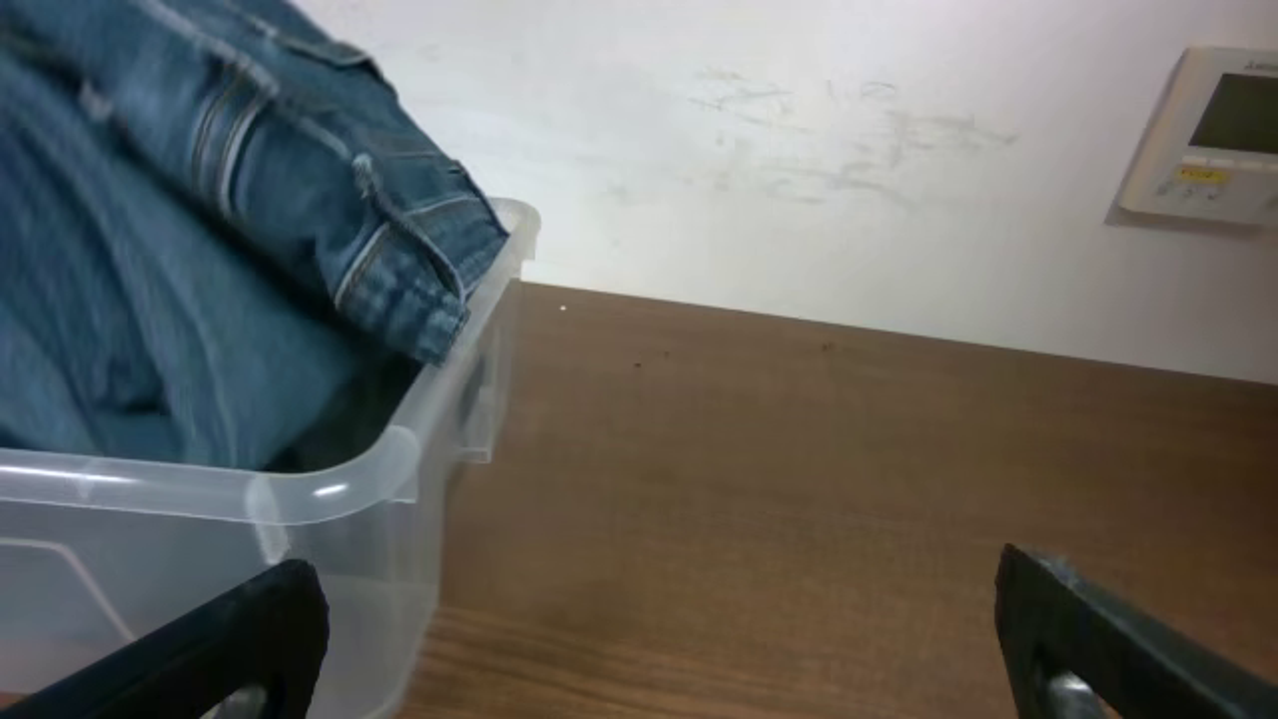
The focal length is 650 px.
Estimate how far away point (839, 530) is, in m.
0.372
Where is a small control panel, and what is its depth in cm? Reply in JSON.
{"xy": [1203, 136], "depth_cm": 49.4}
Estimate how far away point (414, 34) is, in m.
0.554
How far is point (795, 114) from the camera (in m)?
0.543
